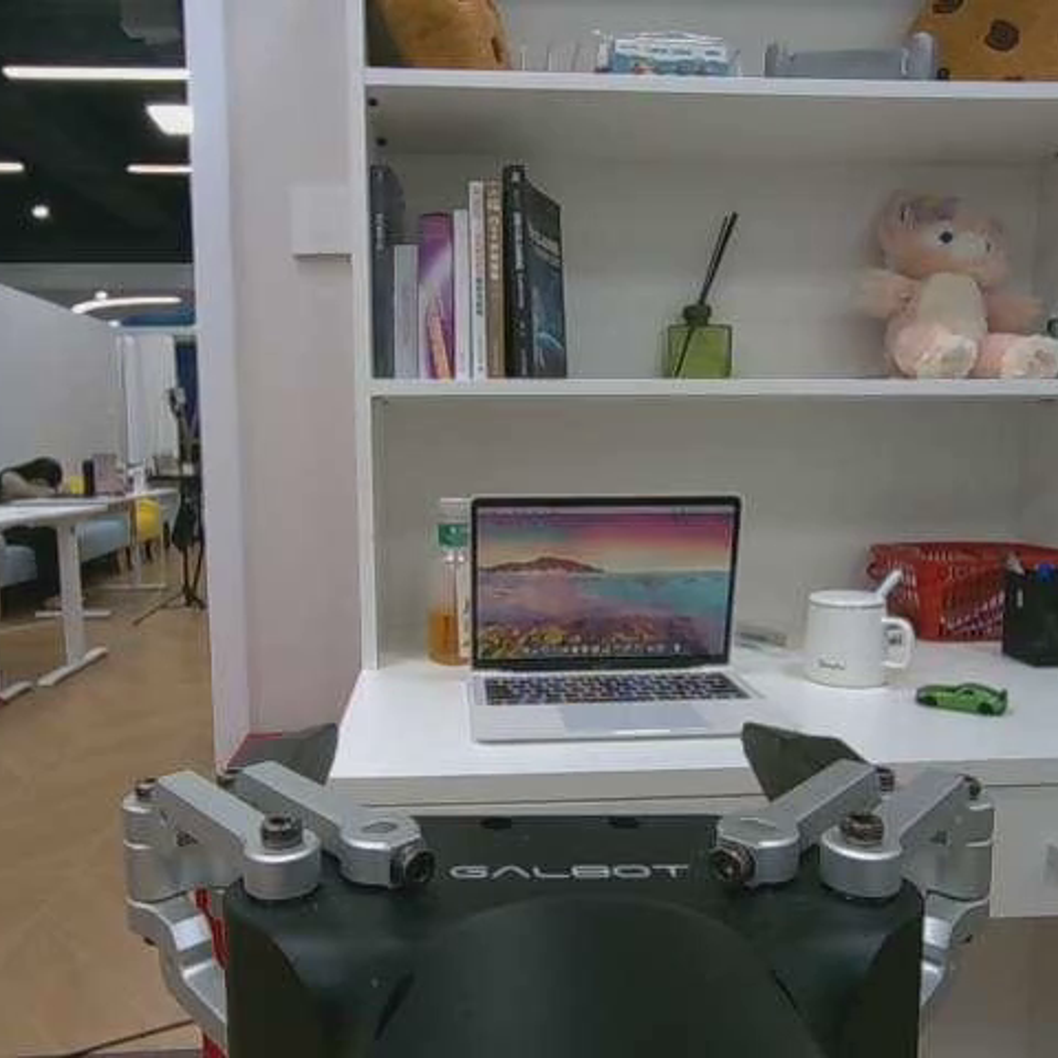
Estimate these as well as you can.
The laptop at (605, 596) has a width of 28.2 centimeters.
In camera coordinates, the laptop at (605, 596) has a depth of 94.0 centimeters.
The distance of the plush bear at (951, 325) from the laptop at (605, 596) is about 59.3 centimeters.
